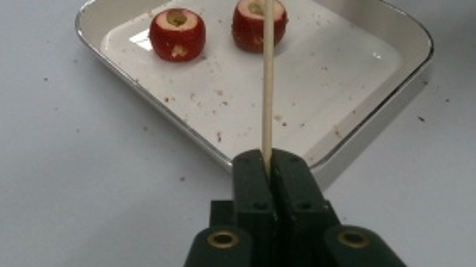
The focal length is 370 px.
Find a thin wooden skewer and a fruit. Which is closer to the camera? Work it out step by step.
Thin wooden skewer: pixel (267, 157), depth ≈ 9.6 cm
Fruit: pixel (177, 29), depth ≈ 18.2 cm
Compare the depths: 9.6 < 18.2
Answer: thin wooden skewer
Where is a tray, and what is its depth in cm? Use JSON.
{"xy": [354, 50], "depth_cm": 21.3}
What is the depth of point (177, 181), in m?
0.157
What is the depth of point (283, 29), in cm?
19.7
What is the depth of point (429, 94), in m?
0.201
